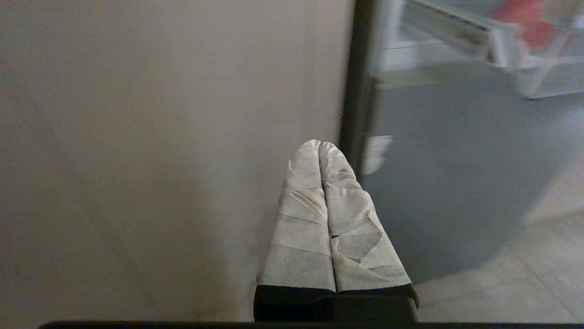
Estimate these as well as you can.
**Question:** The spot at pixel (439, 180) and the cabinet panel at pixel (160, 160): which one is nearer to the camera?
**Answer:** Closer: the cabinet panel at pixel (160, 160)

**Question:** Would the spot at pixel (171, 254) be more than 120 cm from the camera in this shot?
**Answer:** no

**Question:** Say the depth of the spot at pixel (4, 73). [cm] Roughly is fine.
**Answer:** The spot at pixel (4, 73) sits about 40 cm away.

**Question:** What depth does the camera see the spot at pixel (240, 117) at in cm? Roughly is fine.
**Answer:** The camera is 52 cm from the spot at pixel (240, 117).

